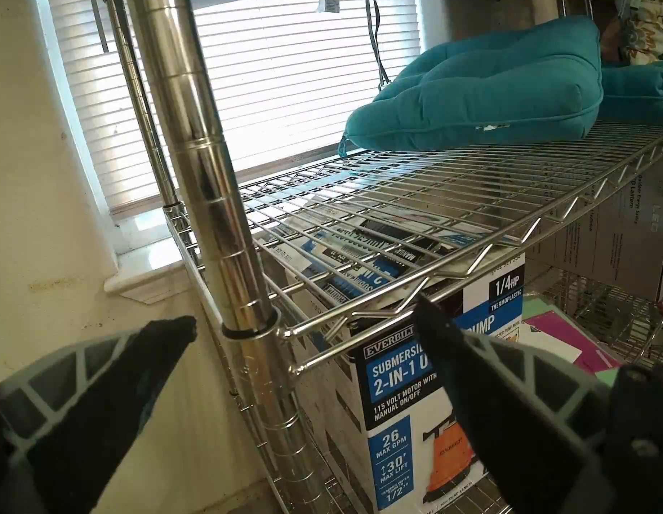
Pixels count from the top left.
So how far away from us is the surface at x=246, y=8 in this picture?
approx. 63.6 cm
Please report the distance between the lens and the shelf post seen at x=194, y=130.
approx. 12.9 cm
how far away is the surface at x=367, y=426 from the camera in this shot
approx. 29.6 cm
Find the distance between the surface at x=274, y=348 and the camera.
approx. 16.8 cm
